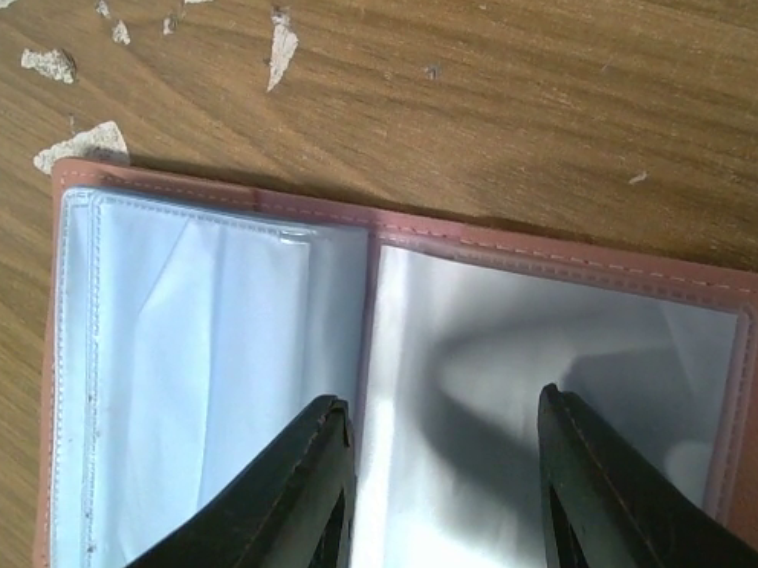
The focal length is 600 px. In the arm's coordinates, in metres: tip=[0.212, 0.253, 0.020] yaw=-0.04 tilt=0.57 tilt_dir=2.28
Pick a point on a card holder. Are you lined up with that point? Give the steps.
Card holder: at (480, 312)
Going straight down, the gripper lands at: (468, 407)
Gap right in the picture ≈ 0.002 m
Gap up in the picture ≈ 0.017 m
Picture right, in the arm's axes = (cos(yaw), sin(yaw)) = (cos(-0.04), sin(-0.04)) = (0.999, -0.040)
Picture up, in the arm's axes = (-sin(yaw), cos(yaw)) = (0.040, 0.999)
Move = gap right × picture right + gap up × picture up = 0.002 × (0.999, -0.040) + 0.017 × (0.040, 0.999) = (0.003, 0.017) m
Goal = tip + move = (0.212, 0.253) + (0.003, 0.017) = (0.215, 0.270) m
Length of the move = √(0.003² + 0.017²) = 0.017 m
Lined up (within 0.02 m)? 0.017 < 0.02, so yes
